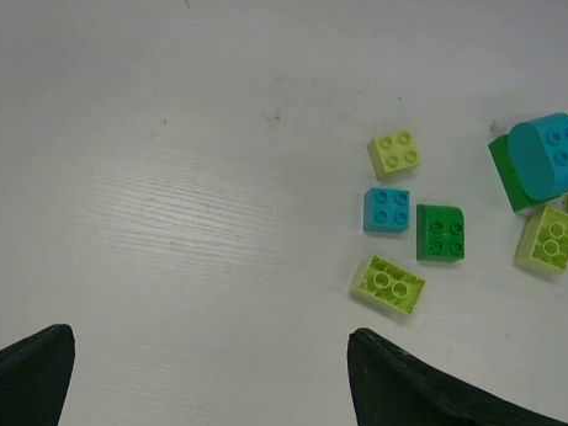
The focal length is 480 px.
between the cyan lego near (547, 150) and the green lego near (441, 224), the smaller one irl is the green lego.
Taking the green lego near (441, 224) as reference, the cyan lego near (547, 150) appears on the right side in the photo.
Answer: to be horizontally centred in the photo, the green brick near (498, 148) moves left.
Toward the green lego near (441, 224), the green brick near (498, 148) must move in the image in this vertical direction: down.
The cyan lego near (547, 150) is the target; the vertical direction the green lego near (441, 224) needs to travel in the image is up.
